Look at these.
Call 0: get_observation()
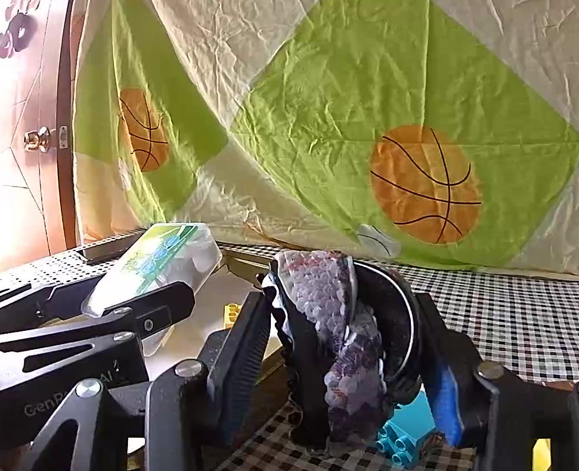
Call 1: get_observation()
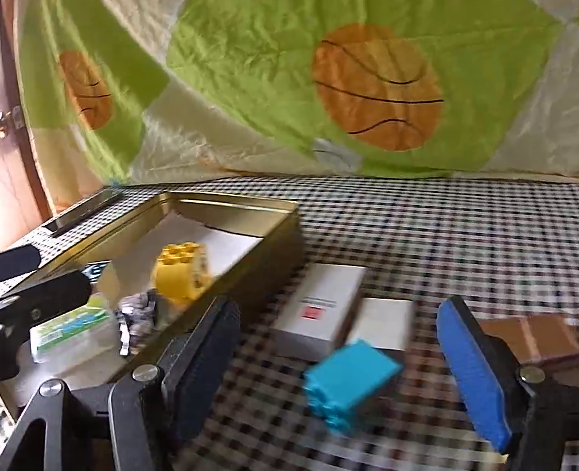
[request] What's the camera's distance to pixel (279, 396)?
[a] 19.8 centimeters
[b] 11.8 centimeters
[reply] a
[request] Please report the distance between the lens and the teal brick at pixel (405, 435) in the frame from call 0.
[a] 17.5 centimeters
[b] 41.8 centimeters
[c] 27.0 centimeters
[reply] a
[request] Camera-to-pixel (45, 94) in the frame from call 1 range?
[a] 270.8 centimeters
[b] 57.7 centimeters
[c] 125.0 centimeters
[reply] b
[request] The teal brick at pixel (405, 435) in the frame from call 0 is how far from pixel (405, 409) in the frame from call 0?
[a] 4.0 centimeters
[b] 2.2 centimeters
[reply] b
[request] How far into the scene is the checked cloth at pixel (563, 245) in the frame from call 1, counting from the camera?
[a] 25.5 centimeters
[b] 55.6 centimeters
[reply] a
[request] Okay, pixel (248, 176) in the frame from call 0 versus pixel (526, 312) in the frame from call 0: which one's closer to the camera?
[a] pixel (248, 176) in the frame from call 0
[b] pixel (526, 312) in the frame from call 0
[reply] b
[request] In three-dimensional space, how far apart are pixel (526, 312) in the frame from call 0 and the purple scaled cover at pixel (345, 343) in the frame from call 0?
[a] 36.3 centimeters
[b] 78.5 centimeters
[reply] a
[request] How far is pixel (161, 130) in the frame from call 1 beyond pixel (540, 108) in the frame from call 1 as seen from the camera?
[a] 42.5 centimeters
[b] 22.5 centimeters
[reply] b
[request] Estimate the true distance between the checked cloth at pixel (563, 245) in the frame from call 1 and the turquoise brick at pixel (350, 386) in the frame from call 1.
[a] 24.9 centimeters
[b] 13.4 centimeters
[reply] a
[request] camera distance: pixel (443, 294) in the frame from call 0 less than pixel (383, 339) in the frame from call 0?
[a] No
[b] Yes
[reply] a
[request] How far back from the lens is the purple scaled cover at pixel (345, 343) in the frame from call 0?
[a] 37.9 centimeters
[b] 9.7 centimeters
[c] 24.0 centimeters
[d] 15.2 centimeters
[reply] b
